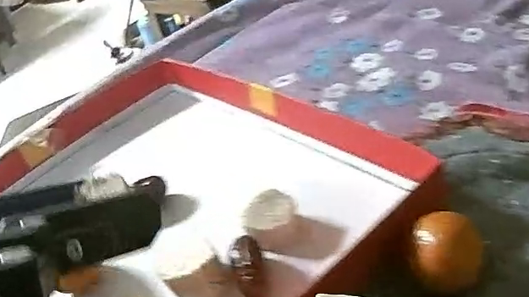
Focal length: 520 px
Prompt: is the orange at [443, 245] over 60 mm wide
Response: No.

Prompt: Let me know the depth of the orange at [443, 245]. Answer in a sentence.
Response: The scene depth at the orange at [443, 245] is 203 mm.

